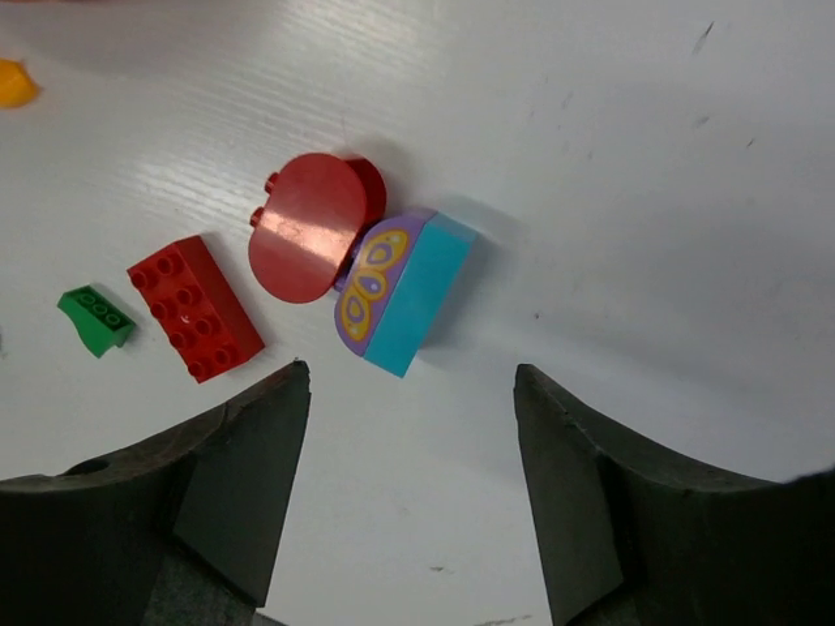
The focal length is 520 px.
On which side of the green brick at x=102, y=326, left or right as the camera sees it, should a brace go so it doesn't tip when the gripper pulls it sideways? right
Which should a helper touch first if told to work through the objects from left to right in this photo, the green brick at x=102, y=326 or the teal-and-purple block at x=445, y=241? the green brick
